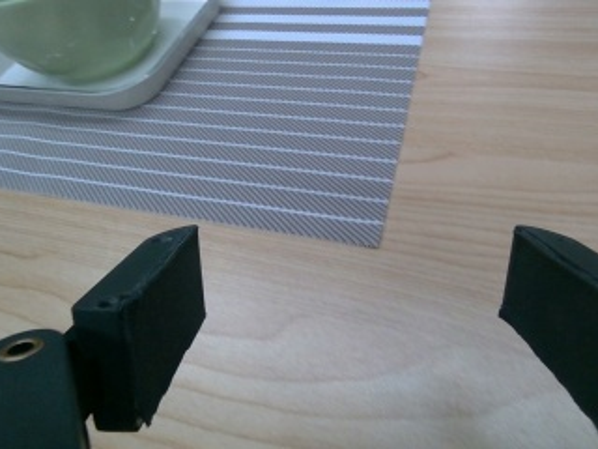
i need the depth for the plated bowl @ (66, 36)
9.2 inches.
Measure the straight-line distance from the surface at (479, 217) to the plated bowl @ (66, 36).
9.4 inches.
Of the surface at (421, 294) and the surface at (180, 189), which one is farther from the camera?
The surface at (180, 189).
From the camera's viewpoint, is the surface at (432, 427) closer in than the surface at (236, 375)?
Yes.
